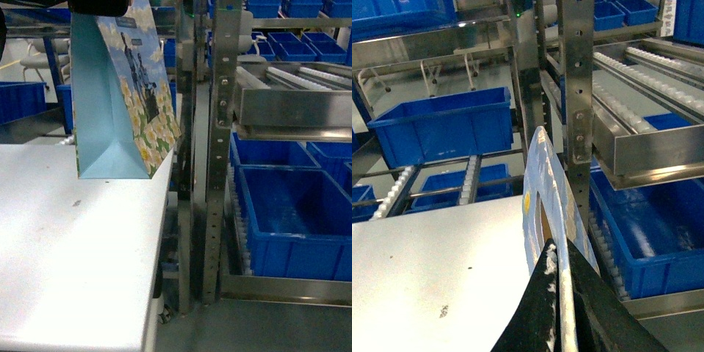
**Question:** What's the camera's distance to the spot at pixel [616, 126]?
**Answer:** 0.497 meters

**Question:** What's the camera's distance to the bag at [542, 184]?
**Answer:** 0.125 meters

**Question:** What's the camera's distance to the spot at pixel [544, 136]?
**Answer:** 0.127 meters

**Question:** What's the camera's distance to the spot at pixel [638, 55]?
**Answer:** 1.160 meters

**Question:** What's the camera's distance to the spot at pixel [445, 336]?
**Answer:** 0.407 meters

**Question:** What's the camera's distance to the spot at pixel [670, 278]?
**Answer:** 0.785 meters

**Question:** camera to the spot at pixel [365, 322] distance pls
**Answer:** 0.441 meters

